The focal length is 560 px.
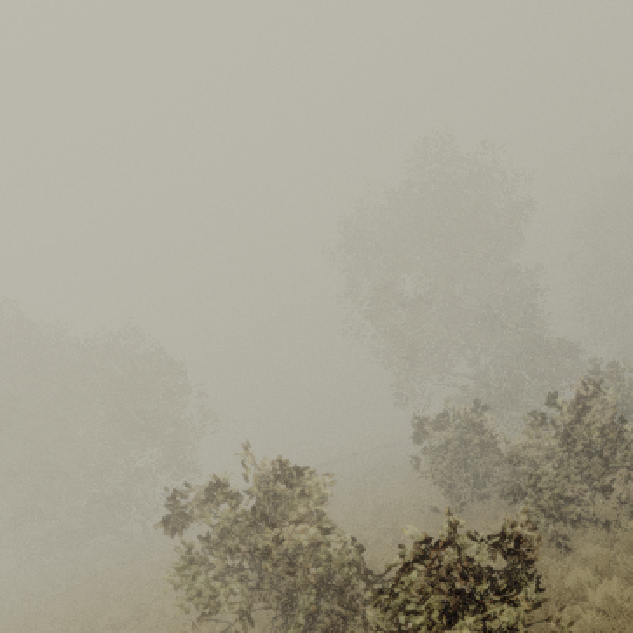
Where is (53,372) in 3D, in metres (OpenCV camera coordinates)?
(-14.20, 3.17, 30.37)

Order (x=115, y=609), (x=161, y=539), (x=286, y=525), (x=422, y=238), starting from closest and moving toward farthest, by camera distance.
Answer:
(x=286, y=525) → (x=115, y=609) → (x=161, y=539) → (x=422, y=238)

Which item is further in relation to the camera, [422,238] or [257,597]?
[422,238]

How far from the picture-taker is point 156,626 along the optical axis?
535 inches

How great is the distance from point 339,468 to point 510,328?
2060 centimetres

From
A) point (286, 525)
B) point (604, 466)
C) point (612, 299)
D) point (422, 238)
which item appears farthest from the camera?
point (612, 299)

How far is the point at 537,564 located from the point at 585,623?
10.3ft

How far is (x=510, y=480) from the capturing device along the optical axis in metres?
15.3

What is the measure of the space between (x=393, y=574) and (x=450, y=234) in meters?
21.8

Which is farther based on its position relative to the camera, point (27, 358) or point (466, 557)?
point (27, 358)

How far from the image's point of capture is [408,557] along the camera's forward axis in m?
6.29

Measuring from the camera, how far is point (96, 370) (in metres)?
32.8

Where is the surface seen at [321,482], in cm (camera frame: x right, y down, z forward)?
(11, 307, 1000)

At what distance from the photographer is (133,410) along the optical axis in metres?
28.5

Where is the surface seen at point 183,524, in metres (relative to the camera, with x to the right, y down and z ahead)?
(-2.27, 3.62, 9.45)

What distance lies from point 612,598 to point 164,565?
18.1 meters

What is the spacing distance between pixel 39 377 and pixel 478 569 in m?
29.6

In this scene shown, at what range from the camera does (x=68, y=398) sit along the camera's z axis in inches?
1221

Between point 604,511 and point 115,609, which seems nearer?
point 604,511

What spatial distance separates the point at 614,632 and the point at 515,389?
72.4ft

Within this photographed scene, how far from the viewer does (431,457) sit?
625 inches

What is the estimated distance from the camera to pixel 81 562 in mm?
25666

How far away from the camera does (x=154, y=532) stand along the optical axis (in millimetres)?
31423
